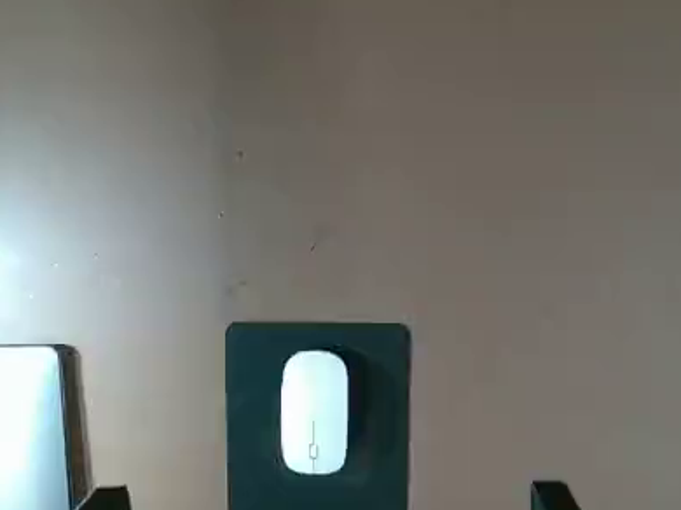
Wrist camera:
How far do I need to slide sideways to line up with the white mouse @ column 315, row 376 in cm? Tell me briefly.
Close to 4.3 centimetres left.
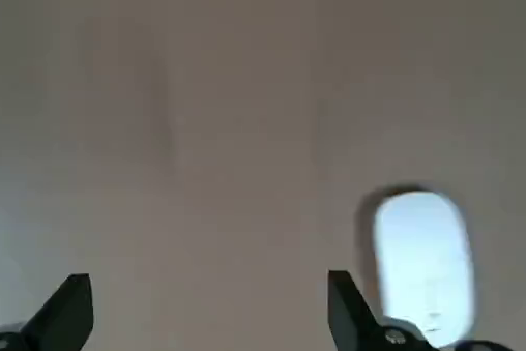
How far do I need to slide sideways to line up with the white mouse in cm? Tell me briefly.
Close to 13.3 centimetres right.
